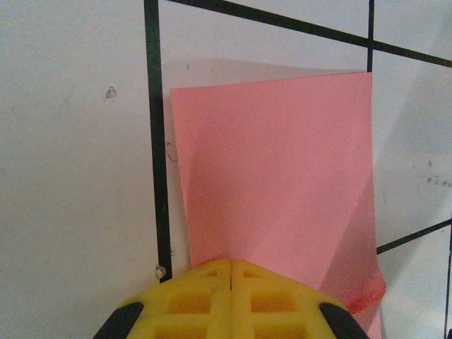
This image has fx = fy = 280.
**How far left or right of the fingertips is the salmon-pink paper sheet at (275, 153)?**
My estimate is 0.017 meters right.

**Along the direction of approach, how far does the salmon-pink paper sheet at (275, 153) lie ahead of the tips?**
Around 0.025 meters to go.

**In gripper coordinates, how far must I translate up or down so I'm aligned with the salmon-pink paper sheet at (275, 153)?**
Move the gripper 0.033 meters up.

